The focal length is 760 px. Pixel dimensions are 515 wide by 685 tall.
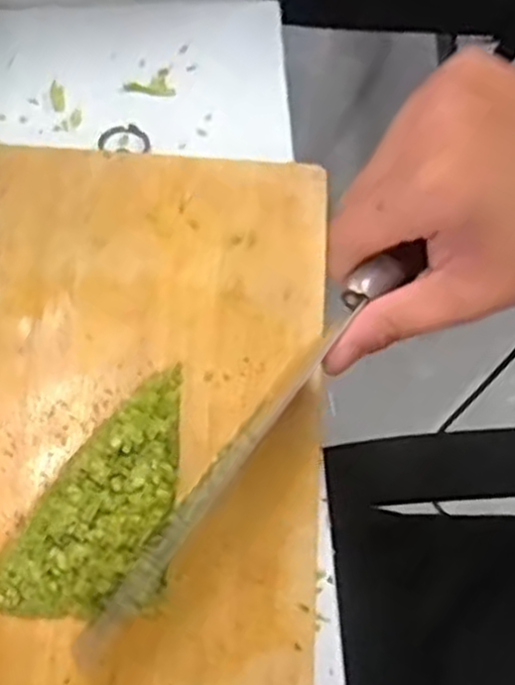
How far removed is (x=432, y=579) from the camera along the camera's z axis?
532 millimetres

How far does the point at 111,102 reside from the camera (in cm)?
46.5

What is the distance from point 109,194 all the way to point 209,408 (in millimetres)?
131

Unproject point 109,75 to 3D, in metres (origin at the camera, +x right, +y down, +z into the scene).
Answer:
(-0.089, -0.152, 0.472)

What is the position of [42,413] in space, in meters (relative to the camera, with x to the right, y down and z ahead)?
(-0.107, 0.035, 0.367)

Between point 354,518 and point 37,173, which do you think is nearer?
point 37,173

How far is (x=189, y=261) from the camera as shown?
416mm

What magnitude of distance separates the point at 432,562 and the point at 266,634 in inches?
8.99

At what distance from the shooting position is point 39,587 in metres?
0.32

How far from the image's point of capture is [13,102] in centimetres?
46.3

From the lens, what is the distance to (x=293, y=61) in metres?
1.47

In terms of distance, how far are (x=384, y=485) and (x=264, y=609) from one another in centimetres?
20.8

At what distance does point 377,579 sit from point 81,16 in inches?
16.02

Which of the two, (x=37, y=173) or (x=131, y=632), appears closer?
(x=131, y=632)

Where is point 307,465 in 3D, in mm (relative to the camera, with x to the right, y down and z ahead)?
(24, 62, 380)

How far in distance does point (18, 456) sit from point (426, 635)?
323 millimetres

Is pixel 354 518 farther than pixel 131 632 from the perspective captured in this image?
Yes

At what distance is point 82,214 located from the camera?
416 mm

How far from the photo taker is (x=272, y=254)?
1.387 ft

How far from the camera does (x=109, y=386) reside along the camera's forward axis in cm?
37.8

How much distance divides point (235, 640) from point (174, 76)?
1.071 feet

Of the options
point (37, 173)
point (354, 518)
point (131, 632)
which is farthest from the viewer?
point (354, 518)

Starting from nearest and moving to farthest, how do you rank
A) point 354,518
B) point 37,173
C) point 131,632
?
point 131,632
point 37,173
point 354,518
